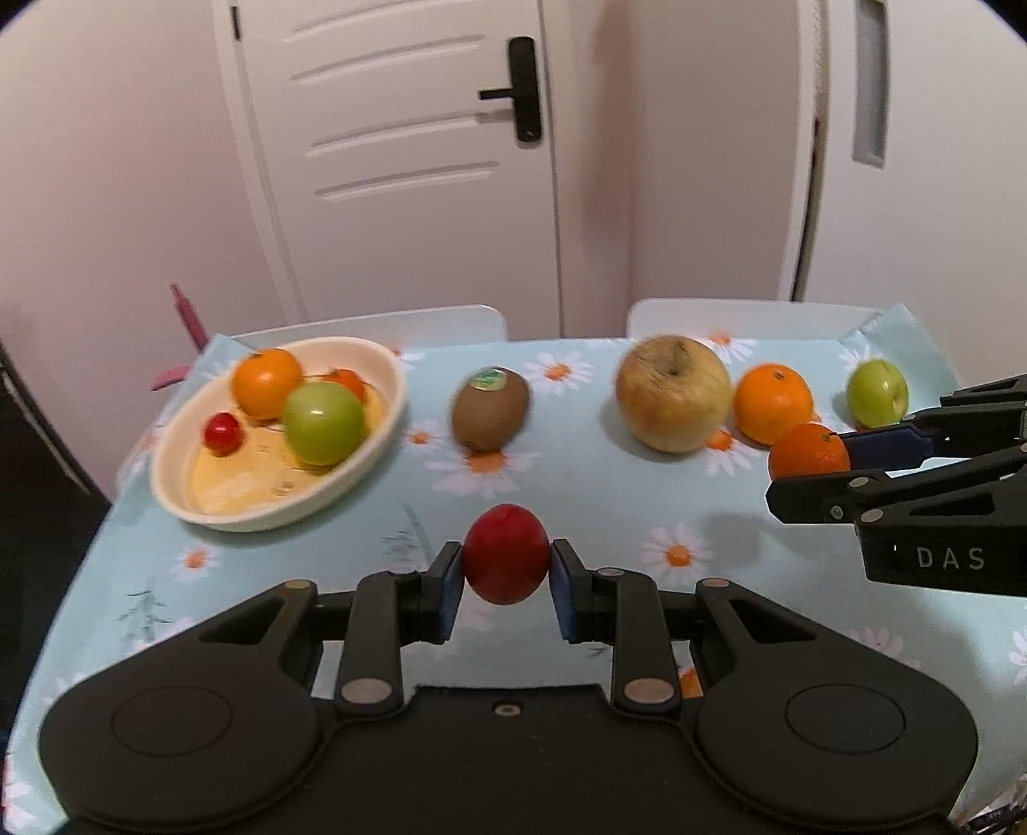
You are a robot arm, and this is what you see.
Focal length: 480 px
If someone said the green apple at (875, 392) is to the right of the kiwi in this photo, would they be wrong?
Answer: no
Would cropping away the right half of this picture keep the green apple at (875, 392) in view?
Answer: no
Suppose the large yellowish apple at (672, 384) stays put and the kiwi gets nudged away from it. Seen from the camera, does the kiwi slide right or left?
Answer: left
